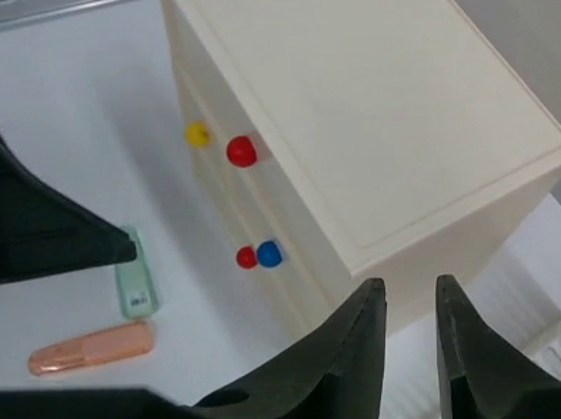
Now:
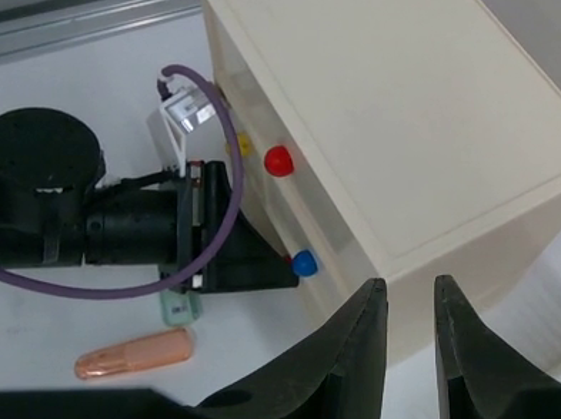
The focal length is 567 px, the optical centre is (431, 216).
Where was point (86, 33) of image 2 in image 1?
[32, 14]
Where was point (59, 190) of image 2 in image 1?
moved
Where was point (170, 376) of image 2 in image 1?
[132, 370]
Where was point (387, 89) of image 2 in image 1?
[352, 79]
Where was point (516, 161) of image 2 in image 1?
[480, 152]
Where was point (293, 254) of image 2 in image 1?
[256, 245]
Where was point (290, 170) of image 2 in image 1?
[253, 160]
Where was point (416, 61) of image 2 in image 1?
[380, 51]
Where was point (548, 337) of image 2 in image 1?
[511, 323]
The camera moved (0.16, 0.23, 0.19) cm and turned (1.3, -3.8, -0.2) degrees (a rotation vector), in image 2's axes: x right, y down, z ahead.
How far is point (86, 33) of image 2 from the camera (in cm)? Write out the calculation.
In image 1: (32, 14)
Lens distortion: too large to triangulate
Depth by eye: about 61.7 cm
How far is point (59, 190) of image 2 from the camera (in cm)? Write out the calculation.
In image 1: it moved, so can't triangulate
Depth by eye: about 30.9 cm
